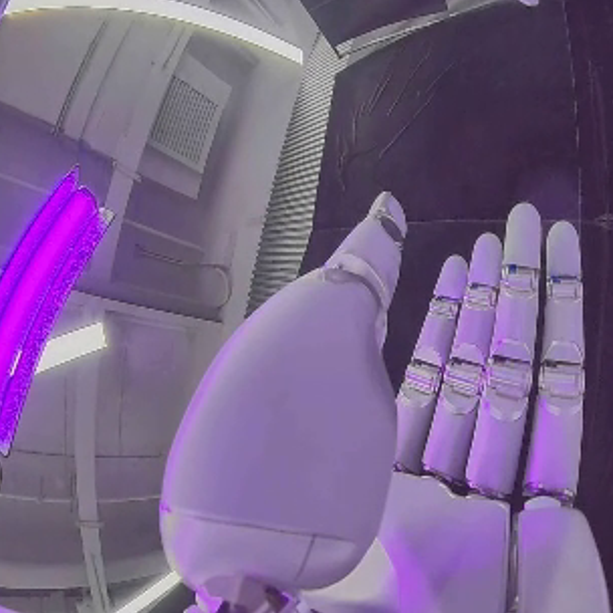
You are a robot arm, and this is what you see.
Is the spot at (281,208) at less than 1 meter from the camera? No
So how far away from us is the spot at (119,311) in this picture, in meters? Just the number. 1.562
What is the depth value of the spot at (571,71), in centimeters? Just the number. 41.5
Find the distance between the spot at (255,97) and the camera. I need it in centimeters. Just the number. 203.6
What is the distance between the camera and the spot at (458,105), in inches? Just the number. 28.8
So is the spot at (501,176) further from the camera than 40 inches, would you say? No
